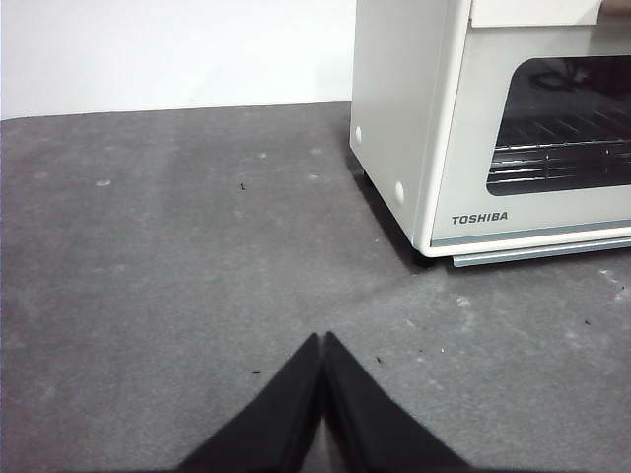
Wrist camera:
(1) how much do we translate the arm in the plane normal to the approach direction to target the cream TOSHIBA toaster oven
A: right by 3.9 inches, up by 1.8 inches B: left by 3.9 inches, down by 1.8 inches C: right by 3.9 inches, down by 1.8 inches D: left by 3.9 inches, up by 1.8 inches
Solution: A
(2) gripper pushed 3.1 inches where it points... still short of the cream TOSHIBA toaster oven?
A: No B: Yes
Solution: B
